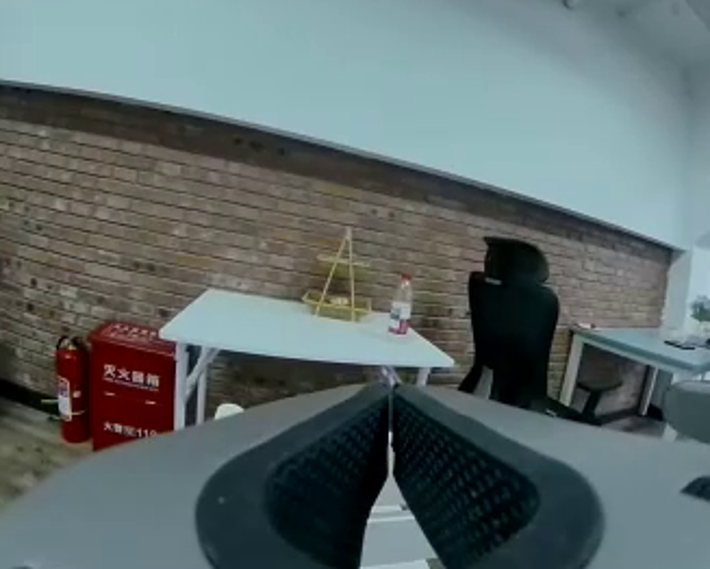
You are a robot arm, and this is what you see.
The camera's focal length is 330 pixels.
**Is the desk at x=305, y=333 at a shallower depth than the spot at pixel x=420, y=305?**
Yep.

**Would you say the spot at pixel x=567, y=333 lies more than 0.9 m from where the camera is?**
Yep.

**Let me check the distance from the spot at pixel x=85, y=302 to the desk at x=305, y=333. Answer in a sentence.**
A straight line from the spot at pixel x=85, y=302 to the desk at x=305, y=333 would be 1.01 m long.

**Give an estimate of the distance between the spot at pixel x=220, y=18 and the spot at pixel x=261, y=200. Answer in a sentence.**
The spot at pixel x=220, y=18 and the spot at pixel x=261, y=200 sit about 0.78 m from each other.

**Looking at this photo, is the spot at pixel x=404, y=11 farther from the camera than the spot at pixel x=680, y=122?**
Nope.

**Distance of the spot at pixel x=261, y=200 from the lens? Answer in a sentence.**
The spot at pixel x=261, y=200 has a depth from the camera of 1.32 m.

